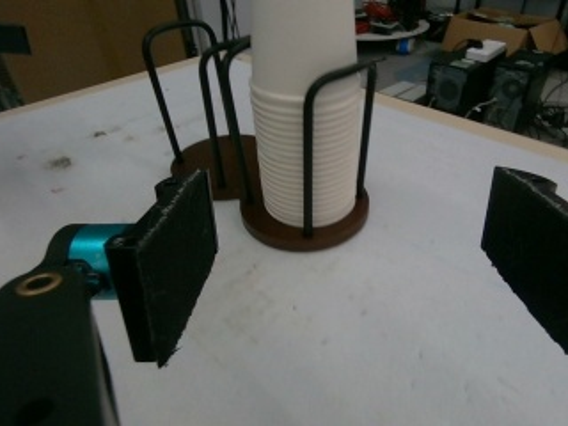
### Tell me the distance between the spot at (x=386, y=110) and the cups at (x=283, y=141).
Around 27.5 cm.

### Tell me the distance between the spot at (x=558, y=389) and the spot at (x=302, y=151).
Around 19.9 cm.

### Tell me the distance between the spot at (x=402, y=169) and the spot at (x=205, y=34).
Around 191.7 cm.

